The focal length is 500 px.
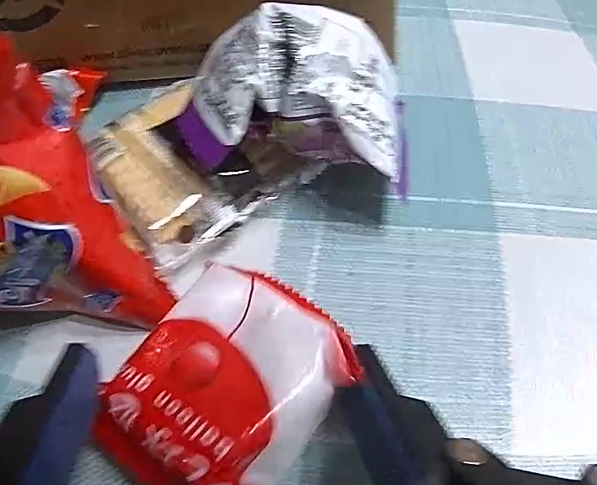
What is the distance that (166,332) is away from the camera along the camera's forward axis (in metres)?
0.118

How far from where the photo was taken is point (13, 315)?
6.04 inches

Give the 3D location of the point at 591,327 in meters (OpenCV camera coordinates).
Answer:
(0.092, 0.026, 0.133)

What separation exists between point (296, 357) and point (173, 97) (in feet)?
0.424

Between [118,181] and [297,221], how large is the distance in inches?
2.58

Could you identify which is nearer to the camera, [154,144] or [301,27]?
[301,27]

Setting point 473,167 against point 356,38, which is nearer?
point 356,38

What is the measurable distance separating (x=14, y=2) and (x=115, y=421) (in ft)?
0.647

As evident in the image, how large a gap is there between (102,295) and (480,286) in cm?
11.3

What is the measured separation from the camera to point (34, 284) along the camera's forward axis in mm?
122

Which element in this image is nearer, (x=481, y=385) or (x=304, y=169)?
(x=481, y=385)

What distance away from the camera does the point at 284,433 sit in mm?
108

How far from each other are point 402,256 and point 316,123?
0.162 feet

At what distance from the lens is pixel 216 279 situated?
0.127 meters

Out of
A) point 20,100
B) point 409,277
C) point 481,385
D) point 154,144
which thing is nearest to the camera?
point 20,100

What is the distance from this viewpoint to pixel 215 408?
0.347ft

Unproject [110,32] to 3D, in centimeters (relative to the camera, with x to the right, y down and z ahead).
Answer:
(-8.4, -9.7, 20.0)

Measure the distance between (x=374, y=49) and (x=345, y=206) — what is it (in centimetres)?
5.5

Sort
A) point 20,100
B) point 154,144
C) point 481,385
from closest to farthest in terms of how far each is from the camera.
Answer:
point 20,100, point 481,385, point 154,144

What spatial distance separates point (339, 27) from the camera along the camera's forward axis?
151 millimetres

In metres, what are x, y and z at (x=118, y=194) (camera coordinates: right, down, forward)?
(-0.064, -0.017, 0.168)

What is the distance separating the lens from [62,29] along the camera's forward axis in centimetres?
19.9

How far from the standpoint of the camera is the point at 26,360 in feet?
0.467
